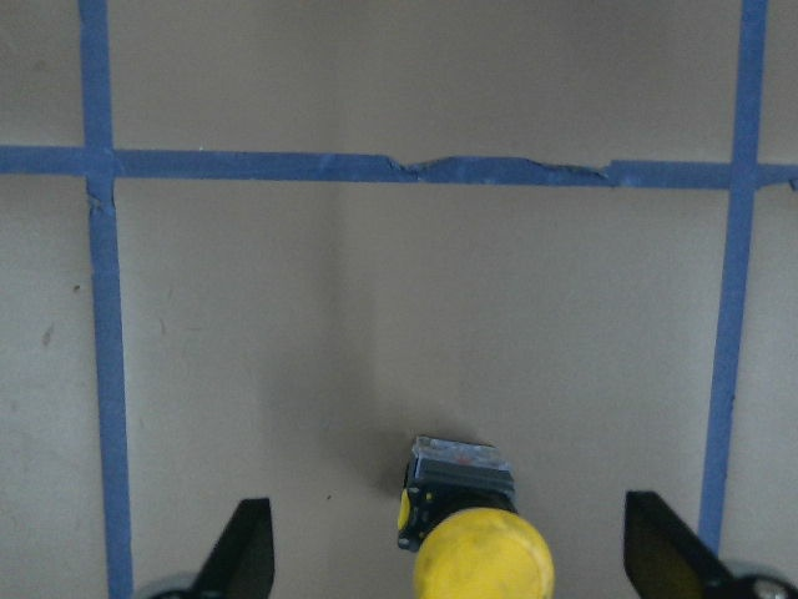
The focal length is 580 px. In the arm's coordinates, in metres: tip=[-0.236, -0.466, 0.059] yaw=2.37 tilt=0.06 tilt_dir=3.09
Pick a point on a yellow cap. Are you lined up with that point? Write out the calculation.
Yellow cap: at (483, 554)
Where the gripper would land: (428, 447)
Error right in the image ≈ 0.010 m
Error up in the image ≈ -0.013 m
Image right, in the arm's axes = (cos(yaw), sin(yaw)) = (cos(2.37), sin(2.37)) = (-0.717, 0.697)
Image up, in the arm's axes = (-sin(yaw), cos(yaw)) = (-0.697, -0.717)
Move = error right × image right + error up × image up = 0.010 × (-0.717, 0.697) + (-0.013) × (-0.697, -0.717) = (0.002, 0.016) m
Target = tip + move = (-0.236, -0.466) + (0.002, 0.016) = (-0.234, -0.450) m
Length of the move = √(0.002² + 0.016²) = 0.016 m
Lined up (within 0.02 m)? 0.016 < 0.02, so yes
